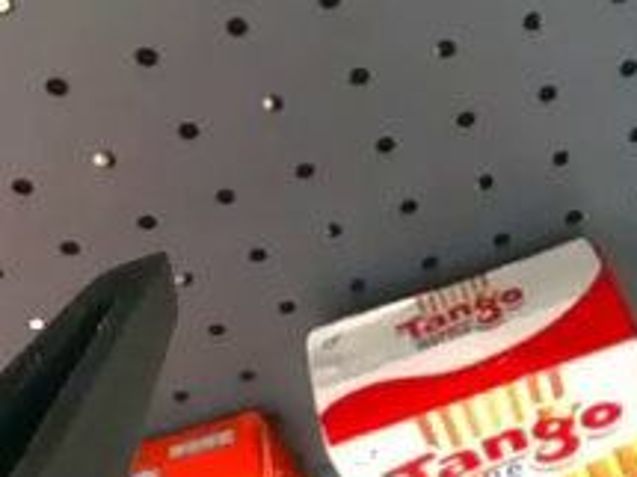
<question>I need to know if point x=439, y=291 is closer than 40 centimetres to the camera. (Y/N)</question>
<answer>Y</answer>
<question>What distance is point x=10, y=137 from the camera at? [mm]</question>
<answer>about 282 millimetres</answer>
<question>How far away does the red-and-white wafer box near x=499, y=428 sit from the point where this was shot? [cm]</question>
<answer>about 29.4 centimetres</answer>
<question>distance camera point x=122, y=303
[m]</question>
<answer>about 0.117 metres</answer>
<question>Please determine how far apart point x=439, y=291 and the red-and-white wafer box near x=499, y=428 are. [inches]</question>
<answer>about 2.1 inches</answer>
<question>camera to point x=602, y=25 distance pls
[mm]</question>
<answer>about 275 millimetres</answer>
